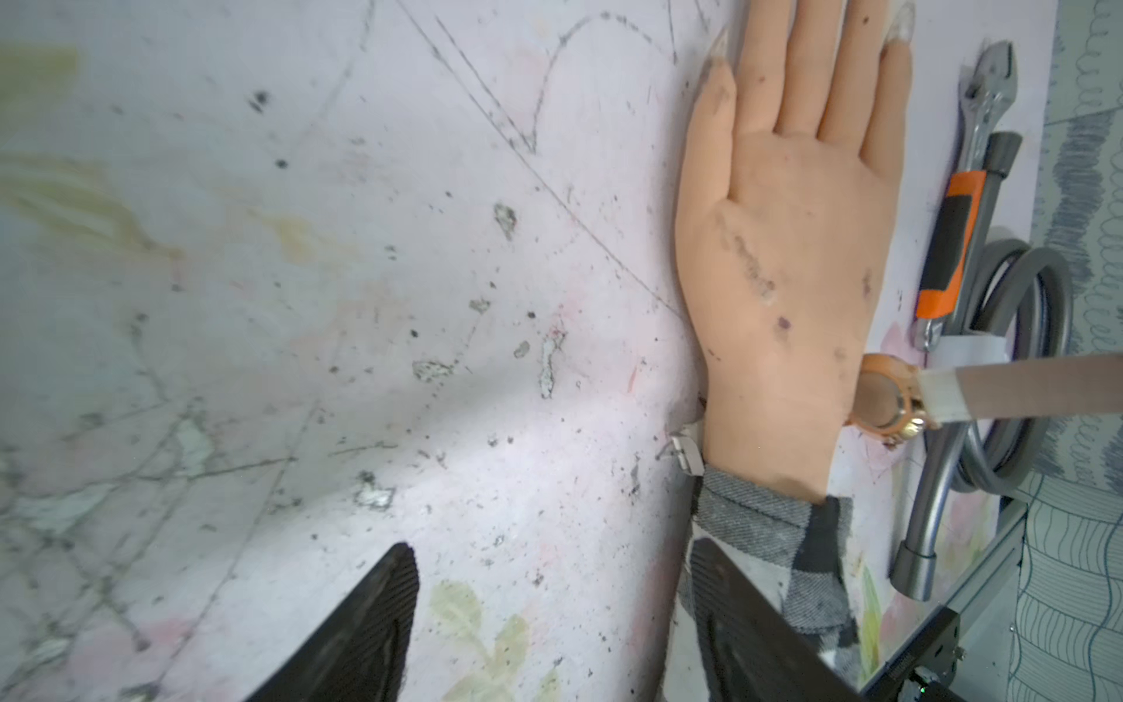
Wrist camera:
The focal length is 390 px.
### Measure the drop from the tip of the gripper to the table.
4.4 centimeters

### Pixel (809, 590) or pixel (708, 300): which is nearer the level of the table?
pixel (708, 300)

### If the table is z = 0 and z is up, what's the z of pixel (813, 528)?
4.6 centimeters

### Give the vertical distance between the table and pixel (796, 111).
2.2 centimeters

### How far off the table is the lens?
12.2 centimeters

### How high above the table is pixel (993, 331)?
2.5 centimeters

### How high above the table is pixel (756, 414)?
2.9 centimeters

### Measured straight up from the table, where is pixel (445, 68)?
0.0 centimeters

